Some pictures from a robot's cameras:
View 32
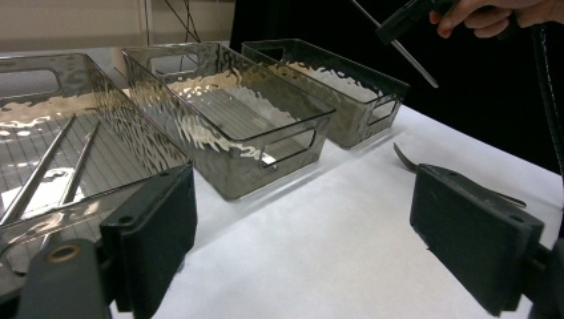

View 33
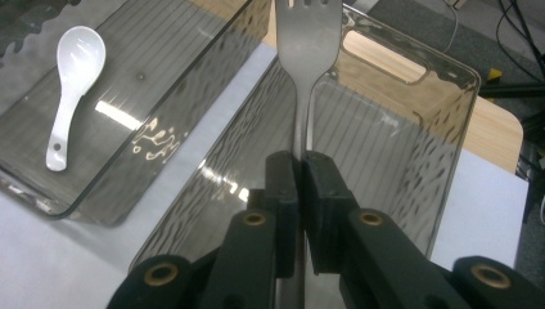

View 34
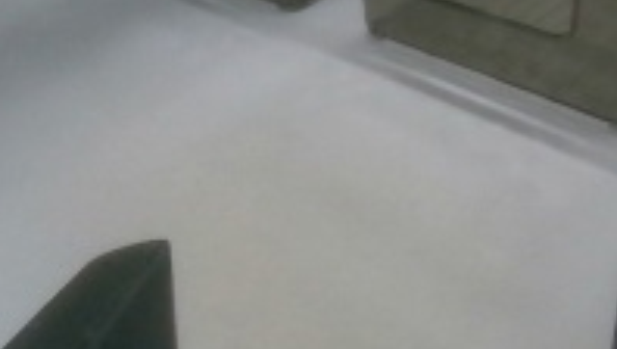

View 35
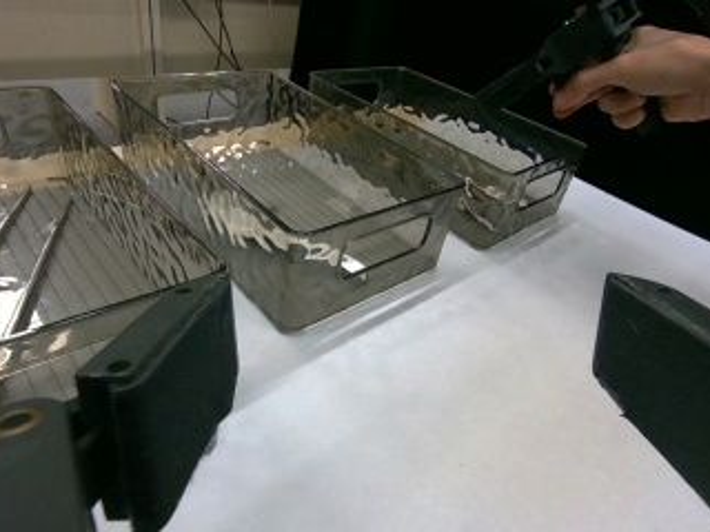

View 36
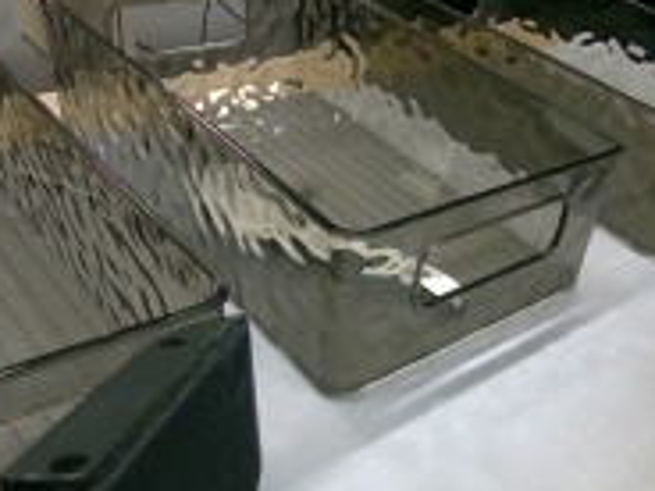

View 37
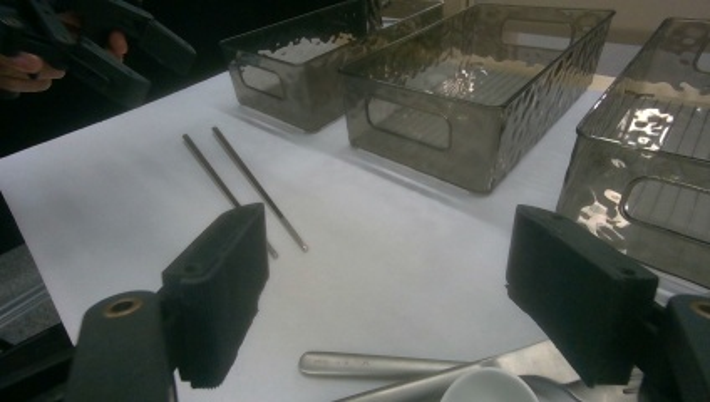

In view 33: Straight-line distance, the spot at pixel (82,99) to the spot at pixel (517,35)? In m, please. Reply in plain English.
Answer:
1.652 metres
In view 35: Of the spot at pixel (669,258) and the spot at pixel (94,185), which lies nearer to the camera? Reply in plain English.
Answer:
It's the spot at pixel (94,185).
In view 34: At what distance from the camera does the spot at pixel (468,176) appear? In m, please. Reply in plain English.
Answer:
It's 0.260 metres away.
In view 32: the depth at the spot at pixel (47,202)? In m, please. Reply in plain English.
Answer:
0.257 metres, roughly.
